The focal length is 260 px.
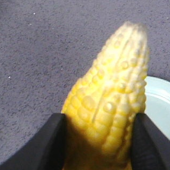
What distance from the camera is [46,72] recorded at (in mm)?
492

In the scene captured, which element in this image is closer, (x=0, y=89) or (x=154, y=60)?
(x=154, y=60)

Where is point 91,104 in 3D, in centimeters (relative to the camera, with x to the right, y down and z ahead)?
(0.3, 0.8, 11.2)

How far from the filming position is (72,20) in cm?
54.7

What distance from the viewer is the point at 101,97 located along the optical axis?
0.366 ft

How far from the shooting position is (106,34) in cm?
51.2

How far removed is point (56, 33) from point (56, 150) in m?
0.457

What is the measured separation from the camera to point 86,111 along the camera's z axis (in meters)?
0.112

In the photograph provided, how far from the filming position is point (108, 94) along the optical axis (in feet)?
0.366

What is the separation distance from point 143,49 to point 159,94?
0.310 metres

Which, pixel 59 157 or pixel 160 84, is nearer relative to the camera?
pixel 59 157

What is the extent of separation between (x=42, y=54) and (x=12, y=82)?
0.254ft

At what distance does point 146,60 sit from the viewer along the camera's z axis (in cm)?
11.7

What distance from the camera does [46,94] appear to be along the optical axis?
46.9cm

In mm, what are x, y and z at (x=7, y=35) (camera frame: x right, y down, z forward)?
(-163, -105, 562)

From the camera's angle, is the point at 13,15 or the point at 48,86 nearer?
the point at 48,86

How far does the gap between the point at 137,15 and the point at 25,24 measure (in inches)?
9.34

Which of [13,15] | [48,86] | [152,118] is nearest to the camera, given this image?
[152,118]

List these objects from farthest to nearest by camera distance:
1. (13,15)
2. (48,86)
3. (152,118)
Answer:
(13,15) > (48,86) > (152,118)

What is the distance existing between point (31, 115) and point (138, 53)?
0.363 meters

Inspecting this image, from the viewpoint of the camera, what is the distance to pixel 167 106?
403mm

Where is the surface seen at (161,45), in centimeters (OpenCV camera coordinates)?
(14.1, -7.2, 47.5)
